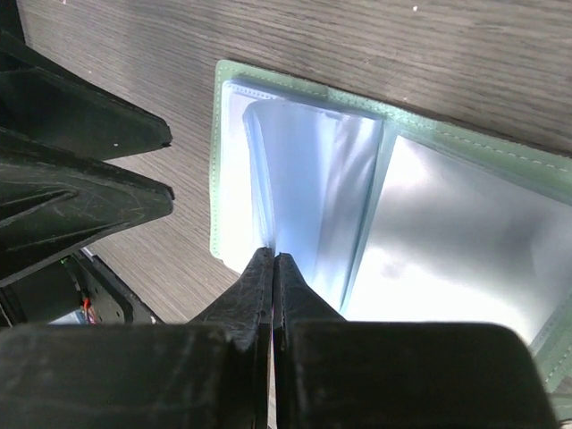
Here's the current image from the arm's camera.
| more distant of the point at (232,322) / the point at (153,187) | the point at (153,187) |
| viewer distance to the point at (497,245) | 113 millimeters |
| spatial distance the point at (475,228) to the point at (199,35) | 143 millimeters |
